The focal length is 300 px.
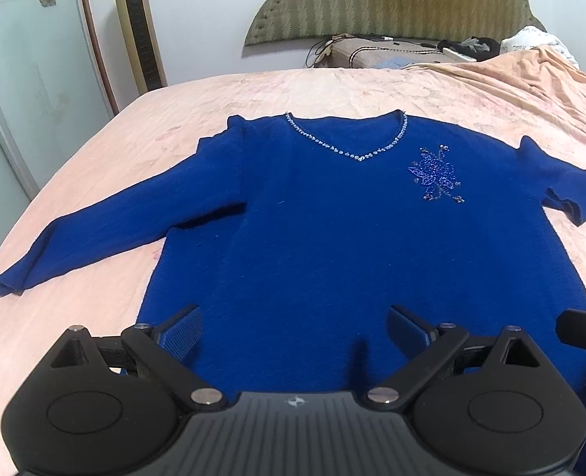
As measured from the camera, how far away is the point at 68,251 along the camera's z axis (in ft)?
0.791

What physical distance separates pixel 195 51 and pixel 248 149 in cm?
124.0

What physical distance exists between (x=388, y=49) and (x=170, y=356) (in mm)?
1256

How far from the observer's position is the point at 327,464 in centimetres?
4.1

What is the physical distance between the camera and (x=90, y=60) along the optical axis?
41.47 inches

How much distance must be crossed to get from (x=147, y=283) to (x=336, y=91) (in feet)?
1.479

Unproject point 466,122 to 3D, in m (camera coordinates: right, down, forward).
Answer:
(0.269, -0.179, 0.391)

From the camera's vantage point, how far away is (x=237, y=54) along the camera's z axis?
123.7 cm

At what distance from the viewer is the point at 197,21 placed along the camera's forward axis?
1089mm

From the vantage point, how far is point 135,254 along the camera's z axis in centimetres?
23.9

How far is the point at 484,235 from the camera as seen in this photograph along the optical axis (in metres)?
0.223

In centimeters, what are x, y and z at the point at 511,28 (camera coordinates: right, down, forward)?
(134.3, -128.8, 114.2)

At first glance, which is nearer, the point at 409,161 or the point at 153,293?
the point at 153,293

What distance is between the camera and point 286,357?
0.556 ft

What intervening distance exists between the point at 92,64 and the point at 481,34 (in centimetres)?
212.3

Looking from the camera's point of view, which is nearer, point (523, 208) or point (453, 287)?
point (453, 287)

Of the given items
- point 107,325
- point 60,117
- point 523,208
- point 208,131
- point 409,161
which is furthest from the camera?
point 60,117

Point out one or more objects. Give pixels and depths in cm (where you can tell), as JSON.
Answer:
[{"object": "gold tower fan", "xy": [137, 28], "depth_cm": 87.3}, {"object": "glass wardrobe door", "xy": [25, 68]}, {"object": "pink bedspread", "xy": [137, 137], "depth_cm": 42.2}, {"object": "green padded headboard", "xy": [391, 4], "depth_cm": 109.6}, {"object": "royal-blue V-neck sweater", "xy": [319, 225], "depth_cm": 24.7}]
